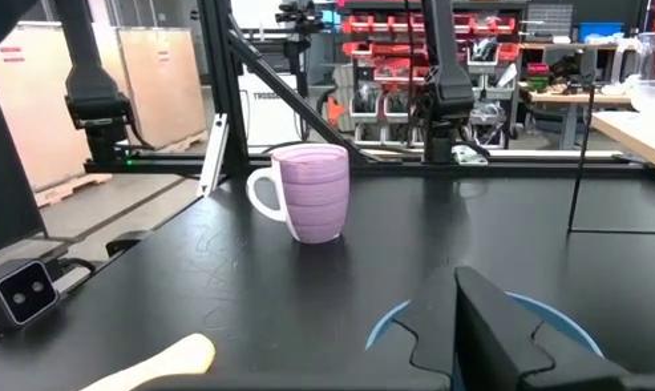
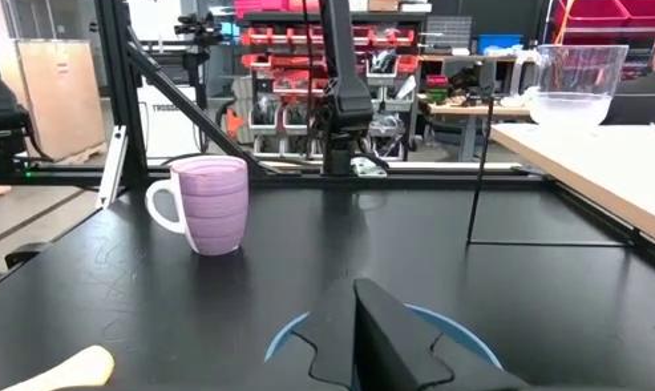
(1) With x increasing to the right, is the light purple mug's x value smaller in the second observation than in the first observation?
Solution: yes
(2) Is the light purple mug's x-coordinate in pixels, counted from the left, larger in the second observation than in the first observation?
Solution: no
